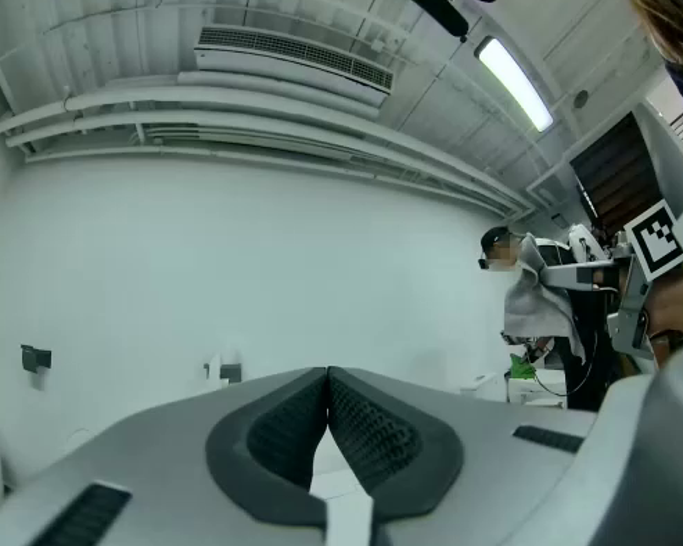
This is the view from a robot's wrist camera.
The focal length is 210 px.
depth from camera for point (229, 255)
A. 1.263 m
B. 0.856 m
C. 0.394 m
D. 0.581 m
A
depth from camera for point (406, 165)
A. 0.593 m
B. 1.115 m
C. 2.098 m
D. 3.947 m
C
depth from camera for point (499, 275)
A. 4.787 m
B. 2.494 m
B
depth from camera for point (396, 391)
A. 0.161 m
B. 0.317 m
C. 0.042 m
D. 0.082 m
D
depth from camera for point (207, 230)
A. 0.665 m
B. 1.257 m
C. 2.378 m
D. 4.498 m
B
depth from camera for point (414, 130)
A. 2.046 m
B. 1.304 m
A
